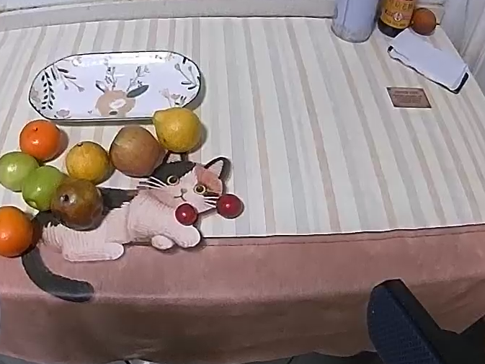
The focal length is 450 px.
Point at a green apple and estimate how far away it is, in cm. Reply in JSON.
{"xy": [39, 187], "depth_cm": 55.7}
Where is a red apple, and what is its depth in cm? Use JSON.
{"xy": [230, 207], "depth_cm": 56.0}
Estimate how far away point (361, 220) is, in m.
0.55
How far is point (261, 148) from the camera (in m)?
0.64
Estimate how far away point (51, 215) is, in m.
0.58
